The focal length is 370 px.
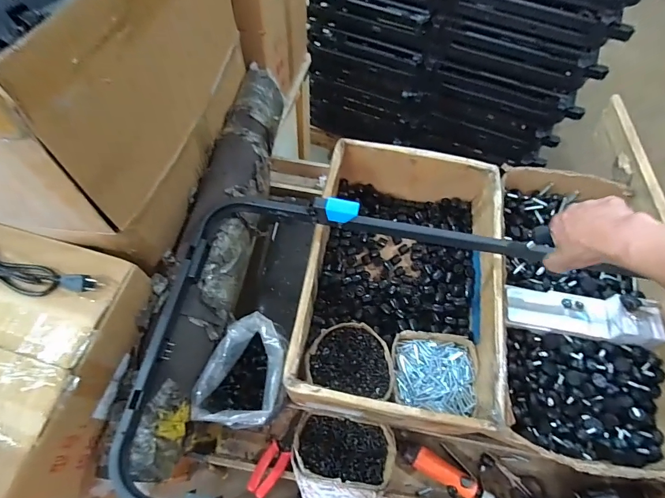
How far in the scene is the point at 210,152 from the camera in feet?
2.526

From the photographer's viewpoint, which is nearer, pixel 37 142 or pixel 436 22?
pixel 37 142

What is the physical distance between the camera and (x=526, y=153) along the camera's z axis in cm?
147.8

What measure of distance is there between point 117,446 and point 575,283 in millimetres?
878

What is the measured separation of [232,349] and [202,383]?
7.1cm

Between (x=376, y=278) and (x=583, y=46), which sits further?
(x=583, y=46)

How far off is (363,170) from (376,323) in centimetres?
34.4

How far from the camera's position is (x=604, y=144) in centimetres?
96.4

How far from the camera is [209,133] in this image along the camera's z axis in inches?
29.38

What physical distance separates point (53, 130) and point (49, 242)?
240 mm

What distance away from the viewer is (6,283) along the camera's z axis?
0.527m

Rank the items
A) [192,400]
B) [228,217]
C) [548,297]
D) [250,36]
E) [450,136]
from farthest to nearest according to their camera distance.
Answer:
1. [450,136]
2. [250,36]
3. [548,297]
4. [228,217]
5. [192,400]

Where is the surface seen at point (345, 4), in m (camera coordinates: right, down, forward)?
(0.045, -0.864, 1.377)

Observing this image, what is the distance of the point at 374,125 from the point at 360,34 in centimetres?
40.2

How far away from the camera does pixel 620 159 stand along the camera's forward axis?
0.863 metres

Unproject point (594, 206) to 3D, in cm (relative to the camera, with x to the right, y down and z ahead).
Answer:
(35.2, -5.6, 51.0)

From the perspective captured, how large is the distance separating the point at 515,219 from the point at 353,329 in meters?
0.470

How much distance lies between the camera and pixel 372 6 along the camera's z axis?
1.324m

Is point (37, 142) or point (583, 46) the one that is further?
point (583, 46)

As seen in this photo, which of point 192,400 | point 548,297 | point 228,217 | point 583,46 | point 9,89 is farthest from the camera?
point 583,46

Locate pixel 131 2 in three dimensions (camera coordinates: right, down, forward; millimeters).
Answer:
(-240, -292, 457)

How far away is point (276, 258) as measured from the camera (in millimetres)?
916

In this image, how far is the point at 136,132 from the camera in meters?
0.547
